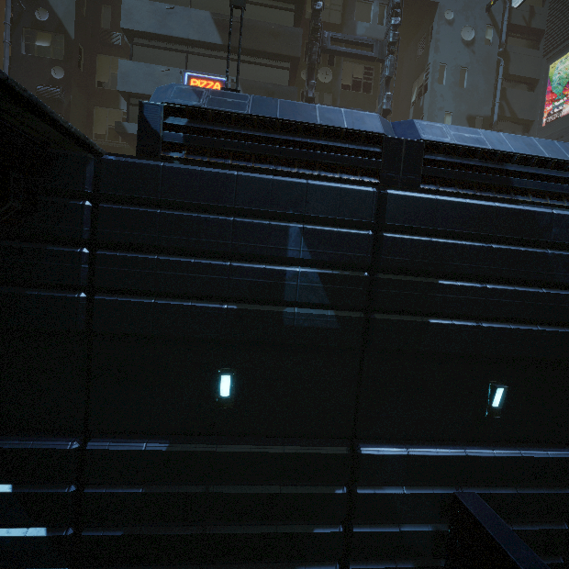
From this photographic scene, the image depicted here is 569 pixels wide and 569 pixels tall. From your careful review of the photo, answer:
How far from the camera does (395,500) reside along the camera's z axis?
6946 millimetres

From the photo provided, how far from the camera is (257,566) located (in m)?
6.75

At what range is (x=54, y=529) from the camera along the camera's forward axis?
629 centimetres

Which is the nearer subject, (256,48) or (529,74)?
(256,48)

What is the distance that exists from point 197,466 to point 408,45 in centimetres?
3018

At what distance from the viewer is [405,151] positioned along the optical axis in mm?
6956

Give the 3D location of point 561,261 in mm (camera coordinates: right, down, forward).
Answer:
(6676, -561, 7033)

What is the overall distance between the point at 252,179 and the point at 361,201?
2406 mm

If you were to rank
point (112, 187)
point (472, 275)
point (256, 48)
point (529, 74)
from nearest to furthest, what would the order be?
point (112, 187)
point (472, 275)
point (256, 48)
point (529, 74)

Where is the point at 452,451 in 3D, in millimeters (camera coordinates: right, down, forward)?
(4086, 4072, 7082)

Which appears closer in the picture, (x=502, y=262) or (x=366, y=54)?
(x=502, y=262)

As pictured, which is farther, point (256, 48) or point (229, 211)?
point (256, 48)

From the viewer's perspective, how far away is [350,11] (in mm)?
18575

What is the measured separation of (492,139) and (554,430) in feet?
25.2

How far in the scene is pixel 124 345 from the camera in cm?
636

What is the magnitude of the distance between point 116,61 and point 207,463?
865 inches

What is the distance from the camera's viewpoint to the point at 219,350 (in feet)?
21.5

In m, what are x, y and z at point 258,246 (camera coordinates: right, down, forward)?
(-0.56, -0.81, 6.31)

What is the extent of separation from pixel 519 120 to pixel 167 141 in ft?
88.9

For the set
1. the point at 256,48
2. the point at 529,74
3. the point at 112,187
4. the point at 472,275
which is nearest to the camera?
the point at 112,187

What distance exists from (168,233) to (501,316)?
7.84m

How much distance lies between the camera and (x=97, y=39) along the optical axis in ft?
56.6

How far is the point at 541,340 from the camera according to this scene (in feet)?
23.3
